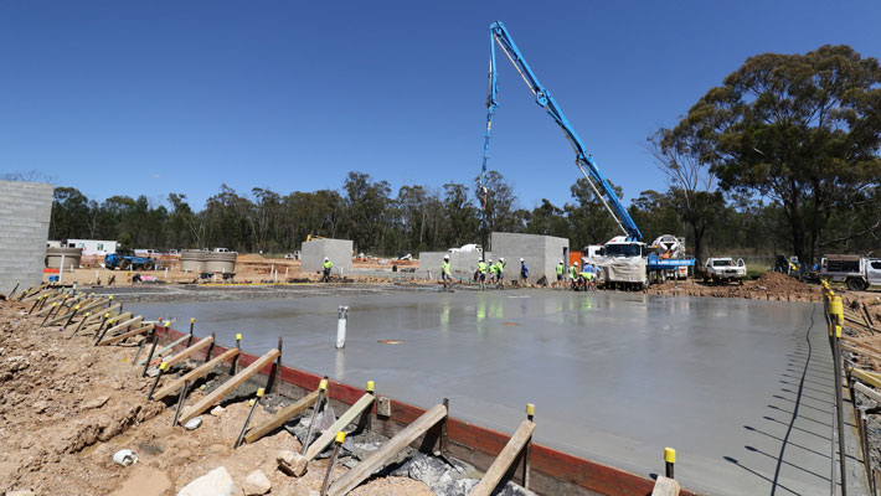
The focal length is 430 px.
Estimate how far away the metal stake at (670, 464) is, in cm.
246.7
